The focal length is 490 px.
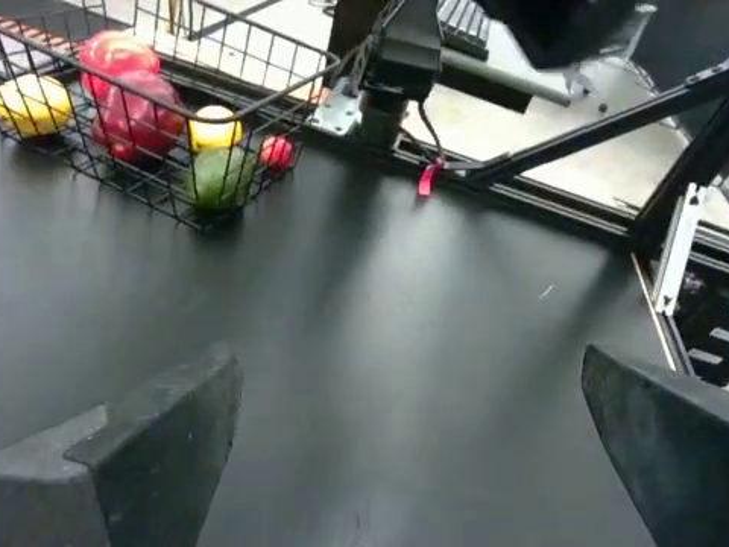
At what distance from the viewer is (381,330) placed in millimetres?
403

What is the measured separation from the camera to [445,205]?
578 millimetres

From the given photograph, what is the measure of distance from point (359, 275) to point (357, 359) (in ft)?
0.318

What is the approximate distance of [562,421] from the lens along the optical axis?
37.9 centimetres

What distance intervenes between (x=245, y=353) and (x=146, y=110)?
25.9 cm

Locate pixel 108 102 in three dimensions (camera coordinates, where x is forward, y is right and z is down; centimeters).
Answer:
(45.5, -23.6, -15.7)

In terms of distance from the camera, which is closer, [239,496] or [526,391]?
[239,496]

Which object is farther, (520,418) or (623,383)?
(520,418)

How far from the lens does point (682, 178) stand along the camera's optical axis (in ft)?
1.843

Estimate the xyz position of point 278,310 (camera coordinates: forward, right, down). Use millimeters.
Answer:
(391, -68, 30)

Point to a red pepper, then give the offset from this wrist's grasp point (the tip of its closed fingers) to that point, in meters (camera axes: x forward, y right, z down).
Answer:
(123, 99), offset (0.313, -0.217, -0.169)

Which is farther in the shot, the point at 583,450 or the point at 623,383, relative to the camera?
the point at 583,450

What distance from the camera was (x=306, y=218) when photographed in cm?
49.2

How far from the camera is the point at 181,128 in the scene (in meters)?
0.496

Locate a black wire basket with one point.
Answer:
(210, 91)

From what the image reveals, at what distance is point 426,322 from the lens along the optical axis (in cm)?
42.2

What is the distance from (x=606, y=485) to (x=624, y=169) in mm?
2551

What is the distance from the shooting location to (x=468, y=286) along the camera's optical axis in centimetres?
47.7

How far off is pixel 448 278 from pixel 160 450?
421mm

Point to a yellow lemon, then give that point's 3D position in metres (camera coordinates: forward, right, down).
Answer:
(34, 104), at (0.459, -0.307, -0.158)
